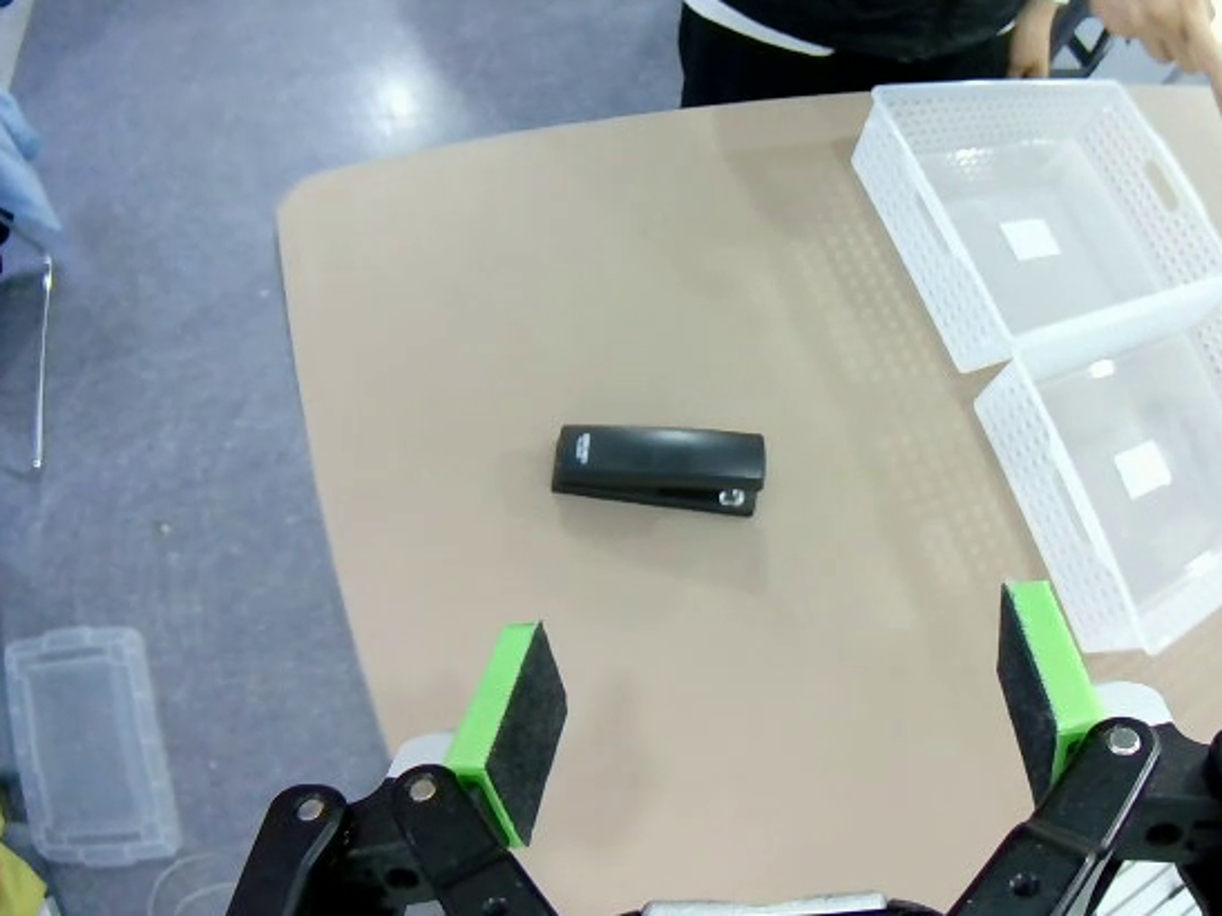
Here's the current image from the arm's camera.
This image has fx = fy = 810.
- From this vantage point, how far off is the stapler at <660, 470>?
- roughly 42.7 cm
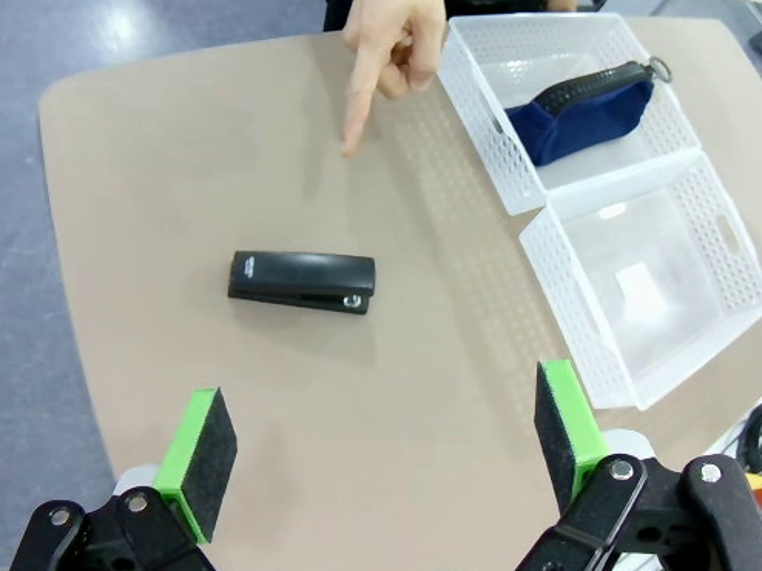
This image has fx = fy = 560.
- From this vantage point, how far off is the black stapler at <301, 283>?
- roughly 42.6 cm
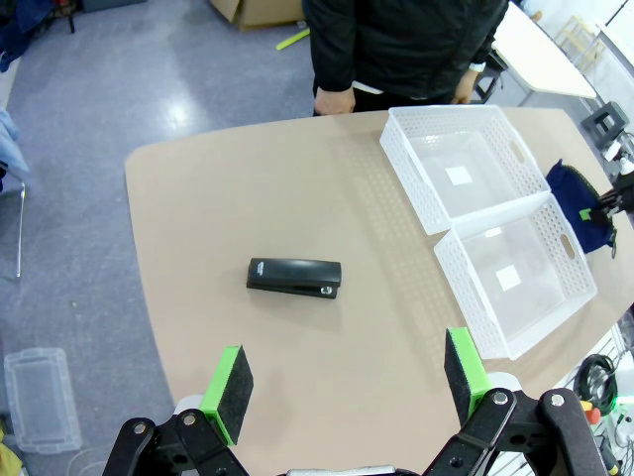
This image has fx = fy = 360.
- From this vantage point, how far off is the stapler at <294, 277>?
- roughly 42.7 cm
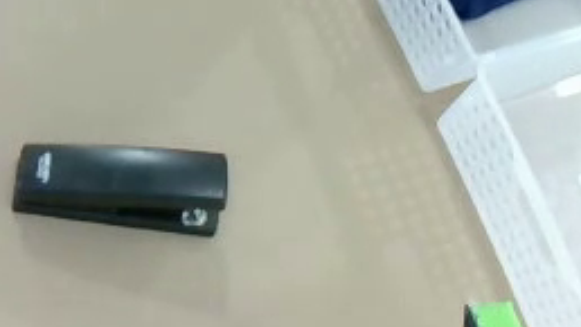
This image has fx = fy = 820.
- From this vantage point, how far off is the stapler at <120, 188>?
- roughly 42.7 cm
